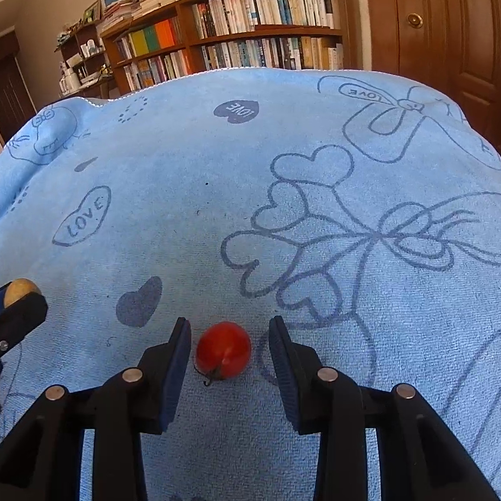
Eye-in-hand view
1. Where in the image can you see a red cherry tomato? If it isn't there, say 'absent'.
<222, 355>
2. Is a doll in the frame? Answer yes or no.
no
